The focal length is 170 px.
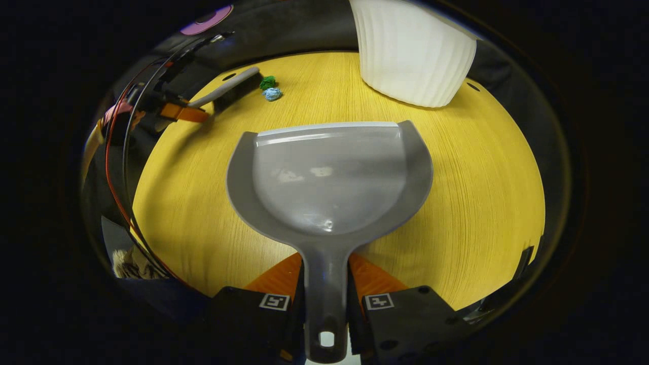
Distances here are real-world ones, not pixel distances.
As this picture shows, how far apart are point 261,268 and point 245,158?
0.468ft

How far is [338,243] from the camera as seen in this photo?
0.13 m

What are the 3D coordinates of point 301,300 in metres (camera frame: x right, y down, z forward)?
(-0.014, 0.078, 0.075)

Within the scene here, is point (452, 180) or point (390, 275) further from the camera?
point (452, 180)

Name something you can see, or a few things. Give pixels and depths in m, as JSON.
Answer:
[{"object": "dustpan", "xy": [329, 177], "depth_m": 0.176}]

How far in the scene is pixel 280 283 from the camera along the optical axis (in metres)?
0.09

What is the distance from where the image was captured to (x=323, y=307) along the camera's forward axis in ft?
0.28

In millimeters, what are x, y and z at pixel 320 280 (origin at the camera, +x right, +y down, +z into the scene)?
(-3, 80, 102)

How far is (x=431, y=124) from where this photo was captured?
0.18m

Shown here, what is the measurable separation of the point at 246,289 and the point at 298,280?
0.04 metres

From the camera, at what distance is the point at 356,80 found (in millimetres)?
239

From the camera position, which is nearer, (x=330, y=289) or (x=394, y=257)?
(x=330, y=289)

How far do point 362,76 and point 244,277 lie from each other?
375 mm

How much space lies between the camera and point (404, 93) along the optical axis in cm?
17.9

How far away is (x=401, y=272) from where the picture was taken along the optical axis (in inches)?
4.67

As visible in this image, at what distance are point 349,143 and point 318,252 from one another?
0.454 ft

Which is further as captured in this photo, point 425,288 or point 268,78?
point 268,78

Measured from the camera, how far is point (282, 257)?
13.9cm
